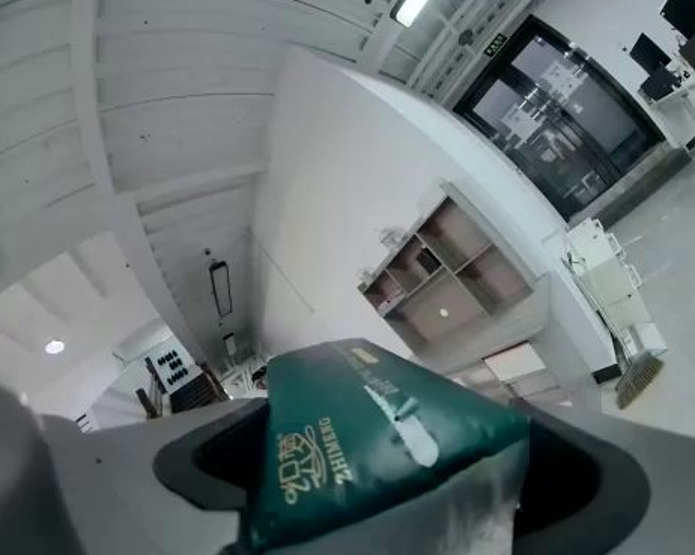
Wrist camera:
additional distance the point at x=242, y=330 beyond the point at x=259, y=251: 1.88m.
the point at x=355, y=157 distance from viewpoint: 1.29m.
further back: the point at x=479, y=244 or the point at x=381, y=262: The point at x=381, y=262.
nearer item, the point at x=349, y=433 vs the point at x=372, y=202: The point at x=349, y=433.
